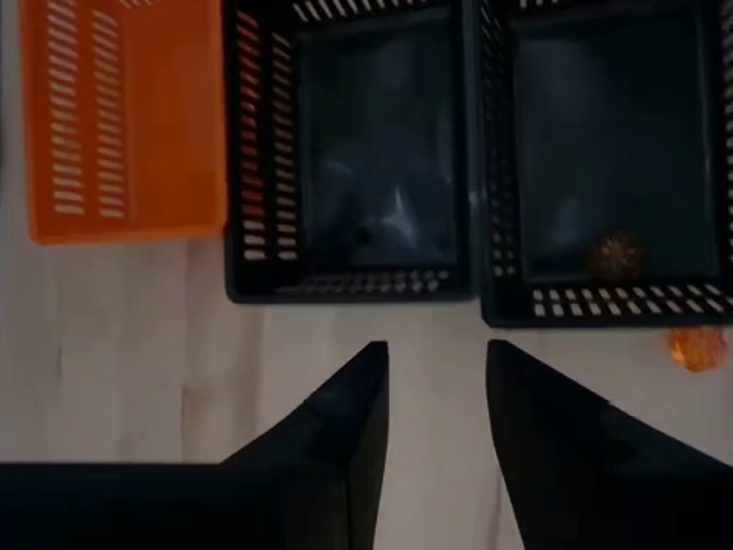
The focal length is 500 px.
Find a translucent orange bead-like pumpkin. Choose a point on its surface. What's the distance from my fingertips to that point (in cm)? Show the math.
Where the fingertips would meet: at (435, 363), depth ≈ 10.9 cm
Translucent orange bead-like pumpkin: at (697, 344), depth ≈ 20.8 cm
Ahead = object depth - fingertip depth = 20.8 - 10.9 = 9.9 cm
Right of the fingertips ≈ 12.0 cm
Down from the fingertips ≈ 0.9 cm
Distance = √(ahead² + right² + down²) = √(9.9² + 12.0² + 0.9²) = 15.6 cm
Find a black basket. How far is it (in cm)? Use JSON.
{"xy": [652, 132], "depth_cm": 21.9}
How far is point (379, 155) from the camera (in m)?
0.254
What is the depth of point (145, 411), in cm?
29.6
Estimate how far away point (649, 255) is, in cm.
22.0
